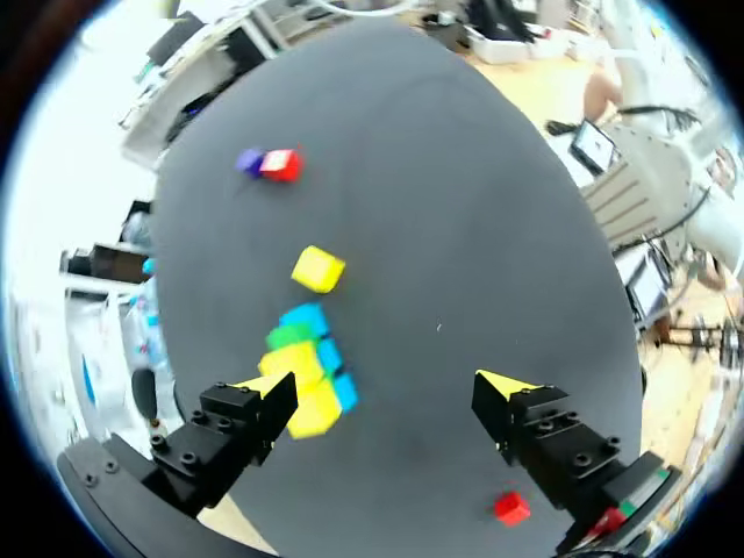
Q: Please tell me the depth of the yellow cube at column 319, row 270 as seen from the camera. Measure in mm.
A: 220 millimeters
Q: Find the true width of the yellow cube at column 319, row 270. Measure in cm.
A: 4.3 centimeters
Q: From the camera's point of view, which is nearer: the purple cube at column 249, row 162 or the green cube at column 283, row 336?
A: the green cube
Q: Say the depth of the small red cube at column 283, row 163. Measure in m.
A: 0.241 meters
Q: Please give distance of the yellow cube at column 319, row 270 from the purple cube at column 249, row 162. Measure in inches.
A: 7.4 inches
